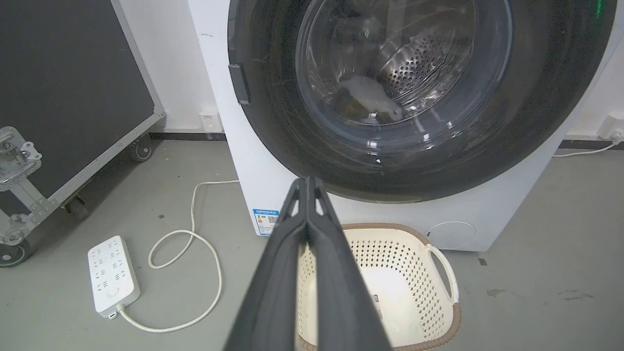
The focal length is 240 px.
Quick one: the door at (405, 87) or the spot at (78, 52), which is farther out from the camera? the spot at (78, 52)
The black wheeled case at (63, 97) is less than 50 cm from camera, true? no
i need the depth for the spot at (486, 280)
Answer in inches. about 22.3 in
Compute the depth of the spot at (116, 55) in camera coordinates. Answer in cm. about 84.8 cm
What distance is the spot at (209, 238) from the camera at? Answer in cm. about 71.6 cm
